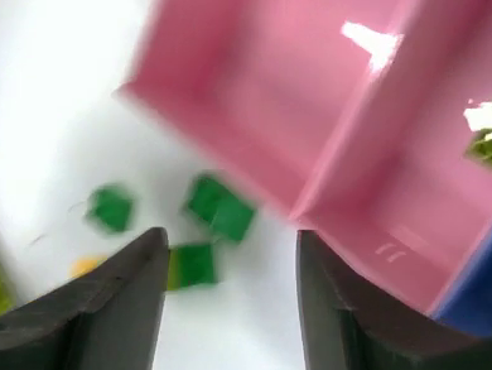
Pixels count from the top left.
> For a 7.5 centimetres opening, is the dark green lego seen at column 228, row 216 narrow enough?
Yep.
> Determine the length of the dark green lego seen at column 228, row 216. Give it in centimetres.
5.1
